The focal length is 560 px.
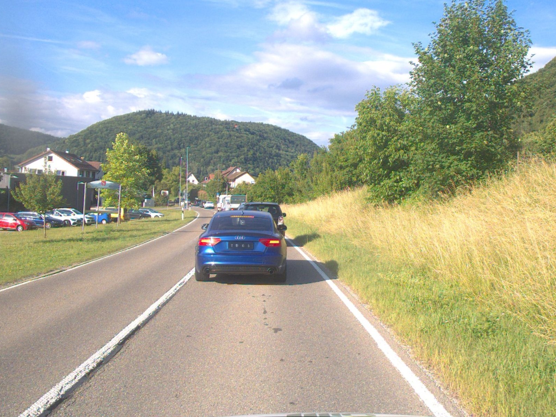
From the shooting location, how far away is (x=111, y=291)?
390 inches

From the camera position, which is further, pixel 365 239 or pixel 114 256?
pixel 365 239

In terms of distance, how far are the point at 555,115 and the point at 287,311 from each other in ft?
135

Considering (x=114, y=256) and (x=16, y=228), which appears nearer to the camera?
(x=114, y=256)

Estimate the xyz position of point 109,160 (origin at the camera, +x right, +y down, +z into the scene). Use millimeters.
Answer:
(-15655, -4281, 52867)

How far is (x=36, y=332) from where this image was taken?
667 cm

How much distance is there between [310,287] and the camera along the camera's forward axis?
34.8 feet

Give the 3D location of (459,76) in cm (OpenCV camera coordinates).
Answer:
(648, -448, 1981)

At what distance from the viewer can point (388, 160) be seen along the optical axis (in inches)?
1112

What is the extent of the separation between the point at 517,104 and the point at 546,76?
1.57 metres

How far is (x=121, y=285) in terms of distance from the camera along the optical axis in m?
10.6

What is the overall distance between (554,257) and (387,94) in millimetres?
22113

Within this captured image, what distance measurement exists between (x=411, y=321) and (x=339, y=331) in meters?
0.93

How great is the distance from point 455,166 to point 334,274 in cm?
882

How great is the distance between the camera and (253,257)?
33.8ft

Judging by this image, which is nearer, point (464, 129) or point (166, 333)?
point (166, 333)

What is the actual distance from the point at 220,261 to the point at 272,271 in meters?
0.99

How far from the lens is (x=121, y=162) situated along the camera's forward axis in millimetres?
51396

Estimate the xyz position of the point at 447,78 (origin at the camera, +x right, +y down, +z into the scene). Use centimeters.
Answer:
(623, -459, 2043)

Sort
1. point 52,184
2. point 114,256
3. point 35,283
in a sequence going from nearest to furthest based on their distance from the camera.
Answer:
point 35,283, point 114,256, point 52,184

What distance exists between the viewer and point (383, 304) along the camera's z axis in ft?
27.6

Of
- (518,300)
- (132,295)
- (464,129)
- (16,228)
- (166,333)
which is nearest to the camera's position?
(166,333)

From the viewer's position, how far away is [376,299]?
883 cm
